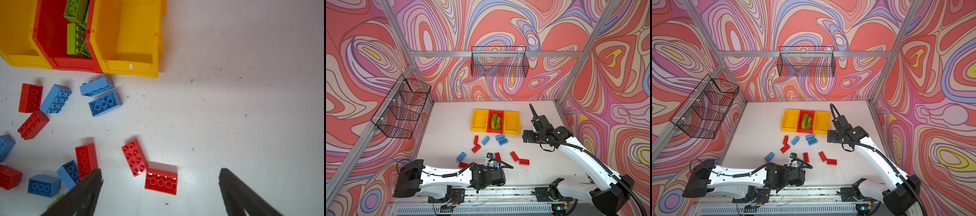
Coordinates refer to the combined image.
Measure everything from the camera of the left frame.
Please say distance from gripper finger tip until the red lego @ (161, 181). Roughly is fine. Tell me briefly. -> Something like 19 centimeters.
